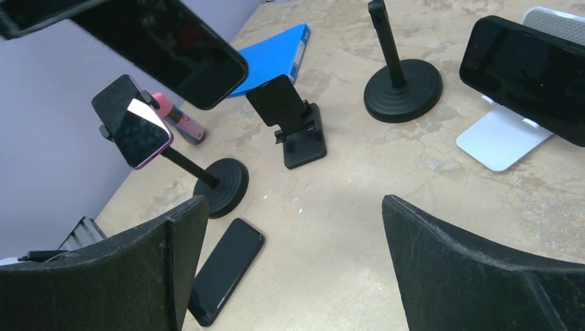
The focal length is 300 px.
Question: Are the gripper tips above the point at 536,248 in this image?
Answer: yes

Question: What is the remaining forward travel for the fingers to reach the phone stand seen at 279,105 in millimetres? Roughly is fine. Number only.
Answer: 262

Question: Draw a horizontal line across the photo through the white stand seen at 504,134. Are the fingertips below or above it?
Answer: below

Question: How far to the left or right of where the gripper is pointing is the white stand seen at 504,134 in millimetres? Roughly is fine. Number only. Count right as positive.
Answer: 239

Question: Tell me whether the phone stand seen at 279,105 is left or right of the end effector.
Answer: left

